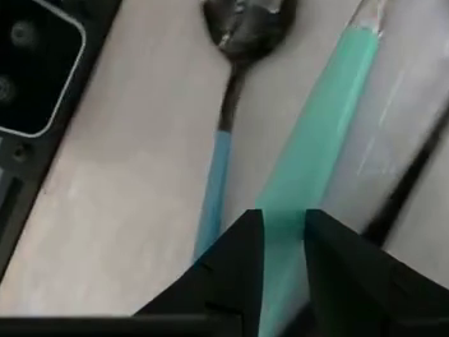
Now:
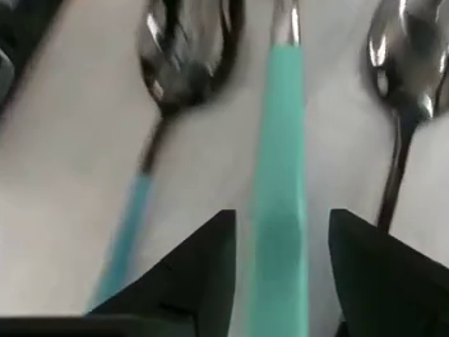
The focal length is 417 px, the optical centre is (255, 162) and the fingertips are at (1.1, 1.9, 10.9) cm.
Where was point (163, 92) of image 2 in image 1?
[230, 40]
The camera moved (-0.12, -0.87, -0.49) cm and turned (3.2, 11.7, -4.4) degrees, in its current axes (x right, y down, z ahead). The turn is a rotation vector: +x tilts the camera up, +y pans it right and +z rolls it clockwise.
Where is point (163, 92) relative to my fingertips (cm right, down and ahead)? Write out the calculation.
In image 1: (230, 40)
Lens distortion: small
With the camera's turn undone = (230, 40) rotated by (-3.2, -11.7, 4.4) degrees = (152, 57)
Shift in y = 57 - 92 = -35 px
Pixels from centre = 57 - 162 = -105 px
Depth = (focal length × move down - pixels from centre × move ahead) / shift = (417 × (-0.87) - (-105) × (-0.49)) / (-35) = (-362.79 - 51.45) / (-35) = -414.24 / (-35) = 11.8 cm
Right of the camera = (x - centre x) × depth / focal length = (163 - 255) × 11.8 / 417 = -2.6 cm
Down from the camera = (y - centre y) × depth / focal length = (92 - 162) × 11.8 / 417 = -2.0 cm
From the fingertips = (right, down, depth) - fingertips = (-2.6, -2.0, 11.8) - (1.1, 1.9, 10.9) = (-3.7, -3.9, 0.9) cm
Between the fingers? no
